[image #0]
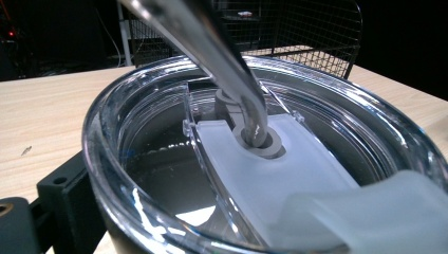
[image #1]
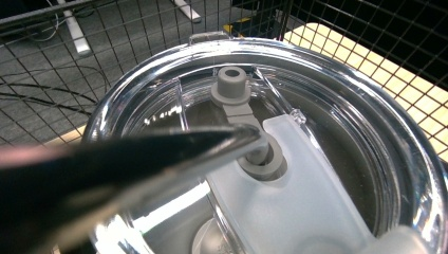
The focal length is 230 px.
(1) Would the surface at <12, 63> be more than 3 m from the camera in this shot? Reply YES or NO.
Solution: NO.
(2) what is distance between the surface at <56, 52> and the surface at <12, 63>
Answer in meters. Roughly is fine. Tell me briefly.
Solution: Just about 0.2 m.
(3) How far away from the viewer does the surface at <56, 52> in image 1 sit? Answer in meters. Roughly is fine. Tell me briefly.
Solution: It's about 1.4 m away.
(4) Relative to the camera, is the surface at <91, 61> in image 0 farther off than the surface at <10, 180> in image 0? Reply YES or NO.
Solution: YES.
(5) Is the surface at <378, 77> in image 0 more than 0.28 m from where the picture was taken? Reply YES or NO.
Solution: YES.
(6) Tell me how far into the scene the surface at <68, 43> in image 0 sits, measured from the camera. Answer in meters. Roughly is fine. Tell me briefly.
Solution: Looks like 1.7 m.
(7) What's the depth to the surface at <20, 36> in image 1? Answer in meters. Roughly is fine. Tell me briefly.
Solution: That's 1.4 m.
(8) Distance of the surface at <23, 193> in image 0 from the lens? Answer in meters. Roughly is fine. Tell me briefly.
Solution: Approximately 0.2 m.
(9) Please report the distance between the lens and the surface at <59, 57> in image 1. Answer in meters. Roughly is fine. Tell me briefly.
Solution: Maybe 1.4 m.
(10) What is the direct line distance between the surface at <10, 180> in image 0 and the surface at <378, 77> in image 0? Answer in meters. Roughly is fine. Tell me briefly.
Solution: Roughly 0.7 m.
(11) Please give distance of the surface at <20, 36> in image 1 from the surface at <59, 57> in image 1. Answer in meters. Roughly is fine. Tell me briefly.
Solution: 0.3 m
